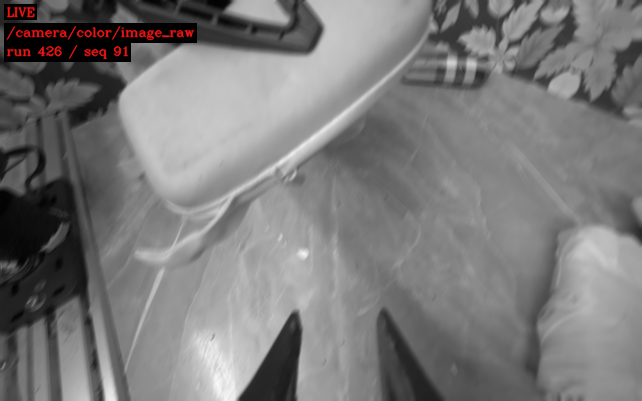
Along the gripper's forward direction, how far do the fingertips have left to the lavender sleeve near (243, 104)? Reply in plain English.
The lavender sleeve near (243, 104): 2 inches.
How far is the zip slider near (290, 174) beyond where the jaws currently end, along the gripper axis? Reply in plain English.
Looks like 2 inches.
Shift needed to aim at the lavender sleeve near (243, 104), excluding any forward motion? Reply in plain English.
Slide 2 inches to the left and 3 inches up.
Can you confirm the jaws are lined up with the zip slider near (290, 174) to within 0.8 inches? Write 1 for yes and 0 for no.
0
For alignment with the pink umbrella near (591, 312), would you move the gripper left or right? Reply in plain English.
Confirmed: right.
